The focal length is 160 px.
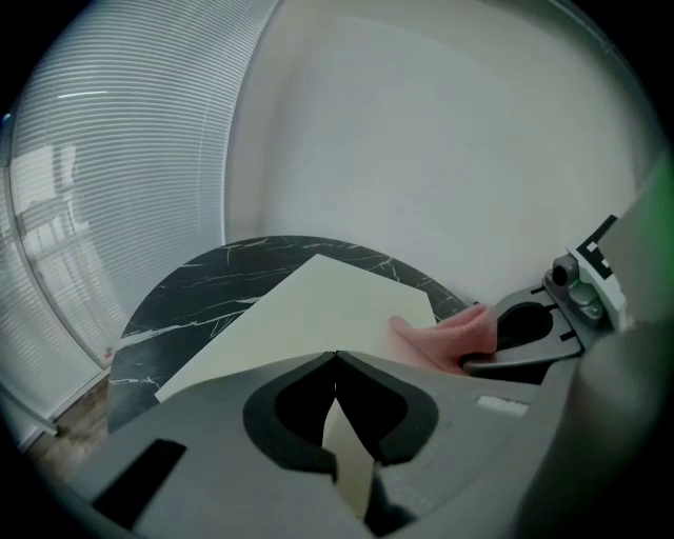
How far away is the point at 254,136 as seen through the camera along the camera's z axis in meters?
0.75

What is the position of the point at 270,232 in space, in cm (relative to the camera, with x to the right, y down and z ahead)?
(-50.1, -29.1, 113.1)

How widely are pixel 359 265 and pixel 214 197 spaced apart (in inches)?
36.97

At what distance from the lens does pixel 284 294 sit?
7.94 inches

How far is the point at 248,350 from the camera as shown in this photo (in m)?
0.12

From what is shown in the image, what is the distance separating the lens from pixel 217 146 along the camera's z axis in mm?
622

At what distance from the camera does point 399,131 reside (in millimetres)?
601

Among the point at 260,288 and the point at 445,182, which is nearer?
the point at 260,288

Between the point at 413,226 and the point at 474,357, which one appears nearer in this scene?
the point at 474,357

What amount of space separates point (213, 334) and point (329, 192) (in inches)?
34.58

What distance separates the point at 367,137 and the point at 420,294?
826mm

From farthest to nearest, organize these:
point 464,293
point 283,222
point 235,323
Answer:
point 283,222 → point 464,293 → point 235,323

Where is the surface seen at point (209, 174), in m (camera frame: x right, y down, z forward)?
(-0.708, -0.538, 0.662)

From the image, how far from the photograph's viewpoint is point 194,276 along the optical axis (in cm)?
25.0

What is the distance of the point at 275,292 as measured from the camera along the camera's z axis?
0.656ft

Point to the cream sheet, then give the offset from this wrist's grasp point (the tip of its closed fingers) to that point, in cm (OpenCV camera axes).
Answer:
(304, 321), offset (-4.3, 0.4, 6.2)

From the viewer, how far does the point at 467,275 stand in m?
0.70

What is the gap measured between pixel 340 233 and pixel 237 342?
33.48 inches
